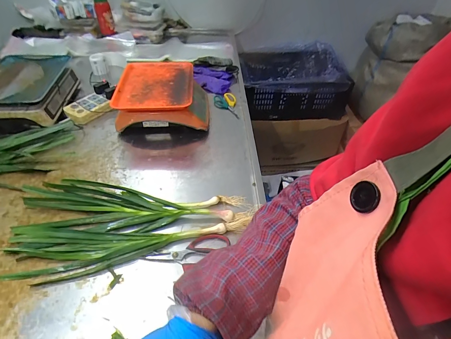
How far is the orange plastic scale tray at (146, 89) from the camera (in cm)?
89.7
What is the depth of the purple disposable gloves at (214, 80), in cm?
116.0
